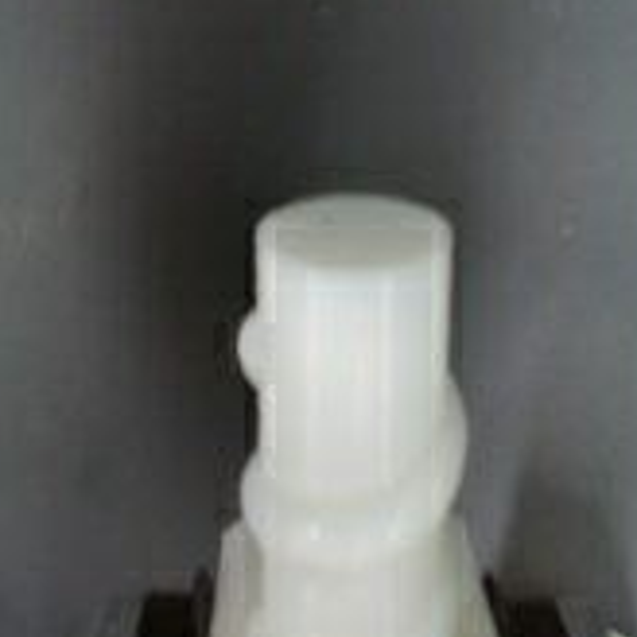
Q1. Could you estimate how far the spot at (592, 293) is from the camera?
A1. Close to 13.6 cm.

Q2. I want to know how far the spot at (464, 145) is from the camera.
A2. 13.0 cm.

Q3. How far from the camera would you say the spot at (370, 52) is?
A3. The spot at (370, 52) sits about 12.6 cm away.

